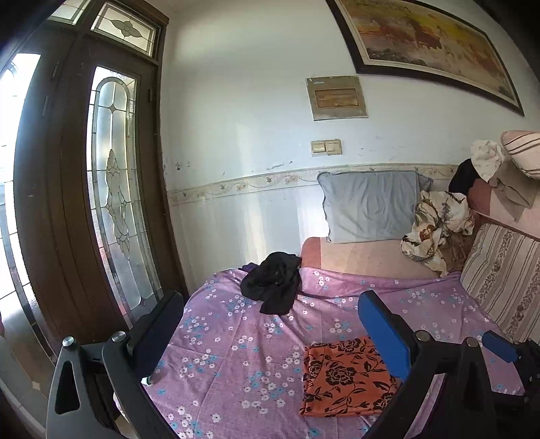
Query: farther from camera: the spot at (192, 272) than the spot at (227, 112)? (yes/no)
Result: yes
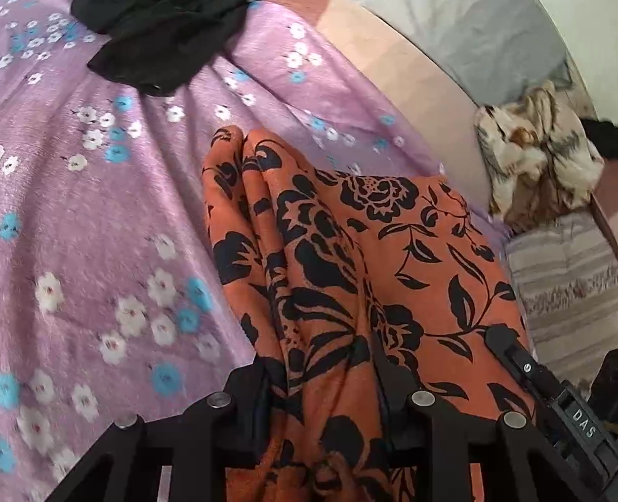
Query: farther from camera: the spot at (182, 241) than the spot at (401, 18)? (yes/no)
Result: no
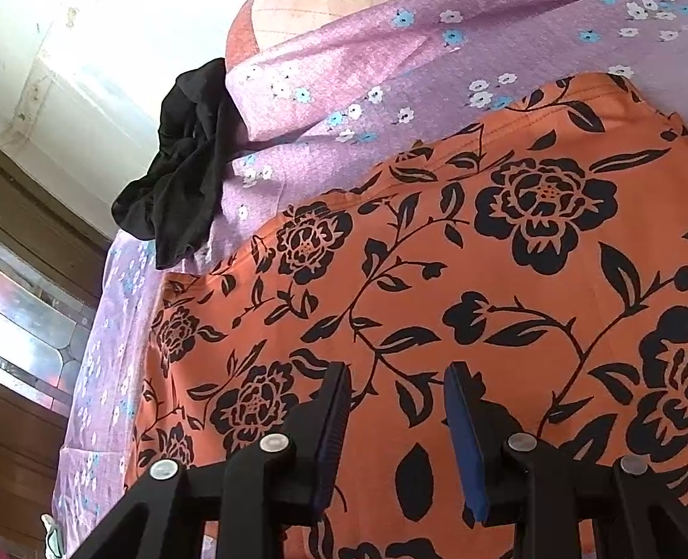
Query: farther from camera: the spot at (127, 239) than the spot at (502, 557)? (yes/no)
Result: yes
